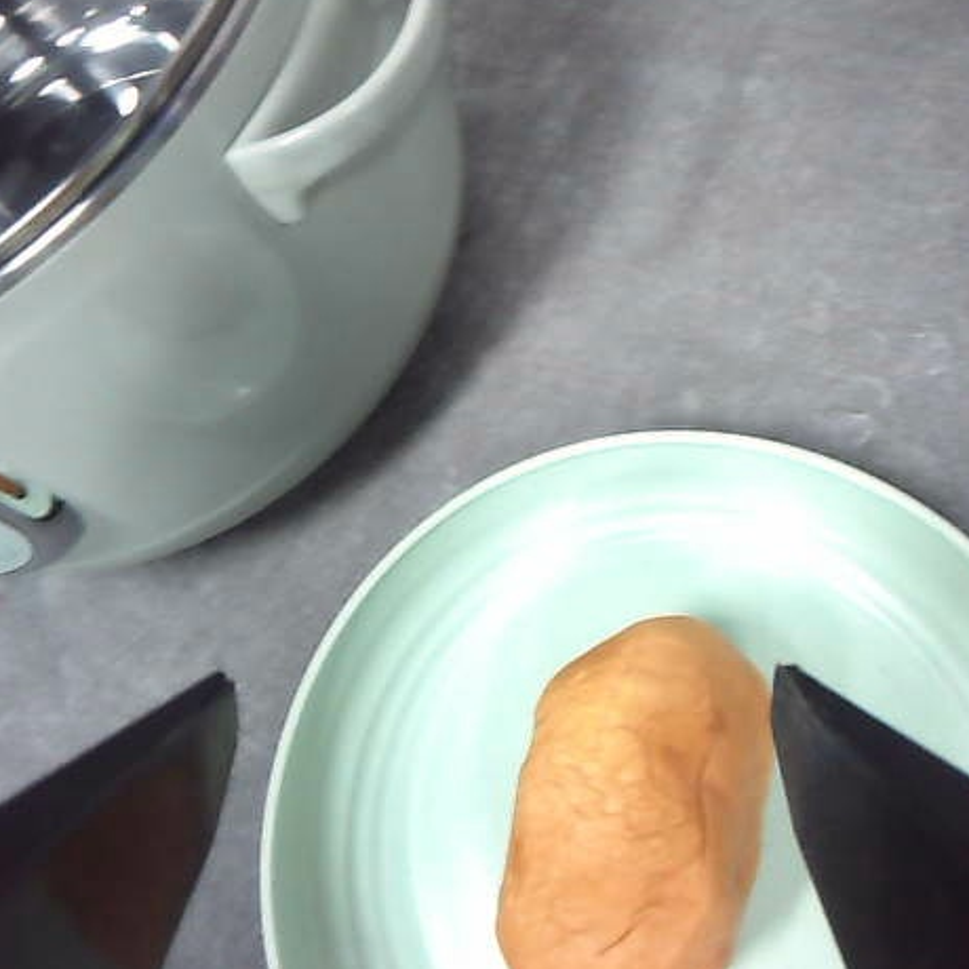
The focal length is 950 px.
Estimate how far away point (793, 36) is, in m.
0.333
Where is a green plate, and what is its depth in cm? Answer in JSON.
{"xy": [820, 565], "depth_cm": 25.0}
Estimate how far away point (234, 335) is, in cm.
23.7
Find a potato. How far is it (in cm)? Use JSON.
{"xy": [643, 780], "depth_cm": 19.5}
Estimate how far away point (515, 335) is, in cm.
31.7
